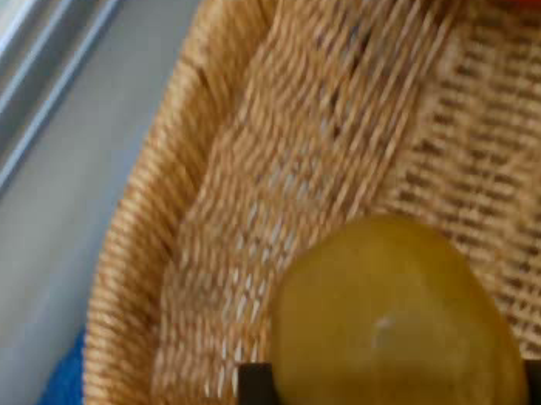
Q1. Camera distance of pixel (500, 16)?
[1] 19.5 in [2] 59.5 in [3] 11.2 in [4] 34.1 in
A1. 3

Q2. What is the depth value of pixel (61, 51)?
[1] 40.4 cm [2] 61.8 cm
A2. 1

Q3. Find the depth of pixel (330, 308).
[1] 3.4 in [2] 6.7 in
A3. 2

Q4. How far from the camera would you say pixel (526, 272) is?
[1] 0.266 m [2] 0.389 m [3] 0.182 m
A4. 1

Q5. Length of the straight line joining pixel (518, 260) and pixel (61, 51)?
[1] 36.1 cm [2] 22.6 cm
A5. 2

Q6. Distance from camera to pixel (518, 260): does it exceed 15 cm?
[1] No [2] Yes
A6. 2

